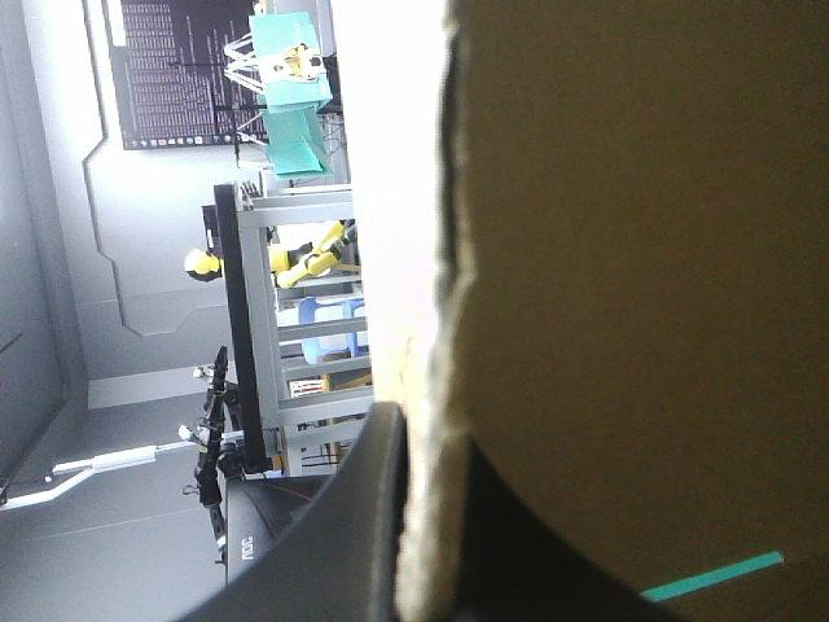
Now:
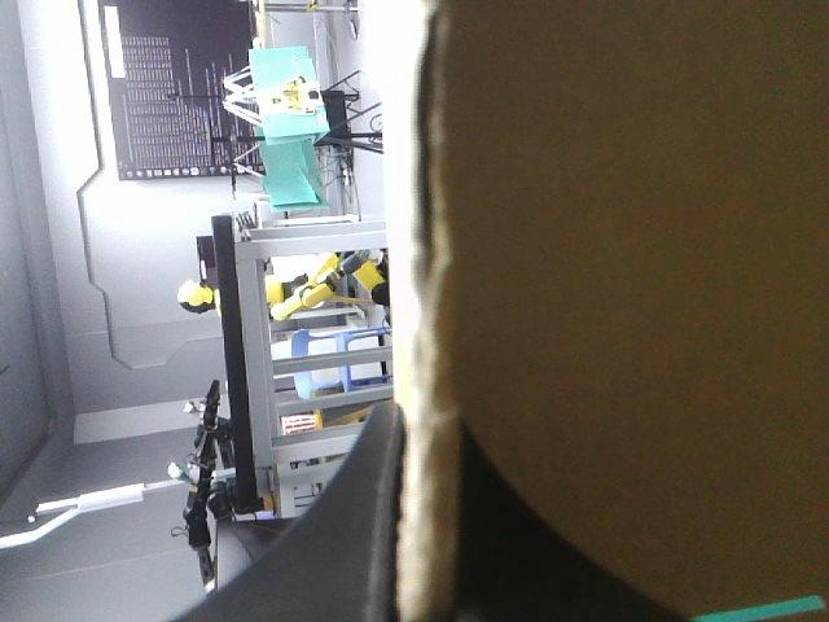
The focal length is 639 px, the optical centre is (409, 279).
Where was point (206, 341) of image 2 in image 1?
[214, 309]
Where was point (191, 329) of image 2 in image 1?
[198, 297]
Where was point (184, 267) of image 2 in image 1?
[191, 236]
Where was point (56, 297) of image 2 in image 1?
[65, 266]
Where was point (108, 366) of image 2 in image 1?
[118, 333]
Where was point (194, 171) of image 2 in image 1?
[198, 140]
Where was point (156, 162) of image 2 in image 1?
[159, 131]
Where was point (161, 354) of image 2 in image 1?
[170, 322]
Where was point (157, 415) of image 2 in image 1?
[168, 381]
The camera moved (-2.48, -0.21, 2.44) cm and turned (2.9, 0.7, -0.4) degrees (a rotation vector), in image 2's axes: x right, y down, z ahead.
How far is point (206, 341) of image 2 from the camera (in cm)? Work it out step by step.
In image 1: (214, 309)
Lens distortion: small
With the camera's turn undone = (214, 309) rotated by (-2.9, -0.7, 0.4) degrees = (204, 340)
Disparity in x = 204 - 206 = -2 px, too small to triangulate
Depth ~ 477.8 cm
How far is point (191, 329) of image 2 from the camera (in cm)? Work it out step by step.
In image 1: (198, 297)
Lens distortion: small
With the camera's turn undone = (198, 297) rotated by (-2.9, -0.7, 0.4) degrees = (188, 328)
Disparity in x = 188 - 191 = -3 px, too small to triangulate
Depth ~ 472.7 cm
